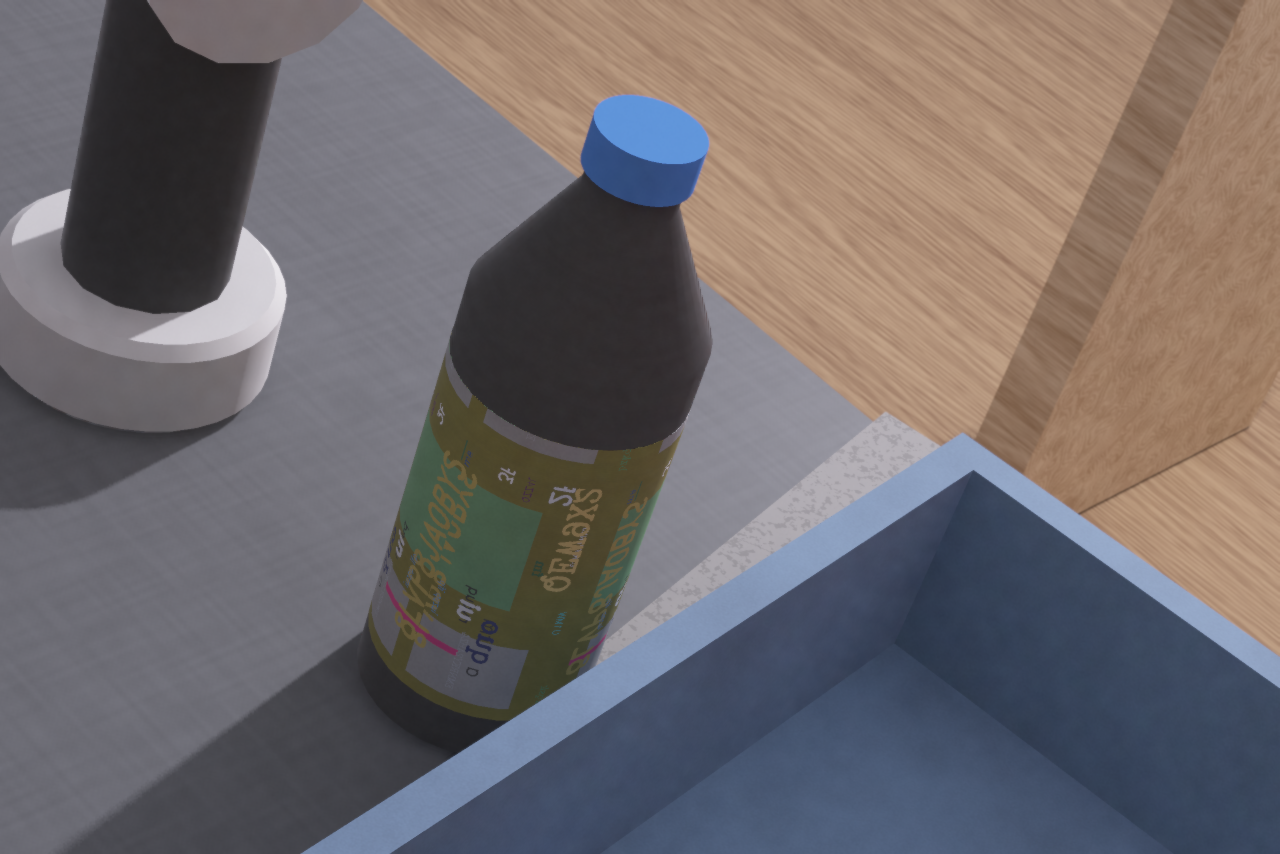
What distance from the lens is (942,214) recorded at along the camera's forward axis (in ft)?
8.416

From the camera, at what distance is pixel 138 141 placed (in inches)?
31.91

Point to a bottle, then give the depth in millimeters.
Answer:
(545, 439), 715 millimeters

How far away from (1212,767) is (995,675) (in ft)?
0.241

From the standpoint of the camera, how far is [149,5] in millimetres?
785

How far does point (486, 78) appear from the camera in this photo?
252.8 centimetres

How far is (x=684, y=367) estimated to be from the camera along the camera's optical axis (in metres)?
0.717

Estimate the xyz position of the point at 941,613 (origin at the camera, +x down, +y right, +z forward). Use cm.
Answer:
(5.7, 9.2, 85.3)

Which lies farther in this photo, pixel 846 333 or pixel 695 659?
pixel 846 333

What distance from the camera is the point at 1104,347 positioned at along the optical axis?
2.069 m

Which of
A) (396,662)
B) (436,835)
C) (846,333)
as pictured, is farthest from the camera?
(846,333)

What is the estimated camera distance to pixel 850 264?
2.455 m

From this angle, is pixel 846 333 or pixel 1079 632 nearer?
pixel 1079 632

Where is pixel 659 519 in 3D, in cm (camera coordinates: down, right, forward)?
(3.0, 0.6, 89.4)

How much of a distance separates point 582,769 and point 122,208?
23.4 cm

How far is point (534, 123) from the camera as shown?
249.1 cm

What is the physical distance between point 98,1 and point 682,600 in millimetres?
352

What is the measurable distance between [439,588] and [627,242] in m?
0.117
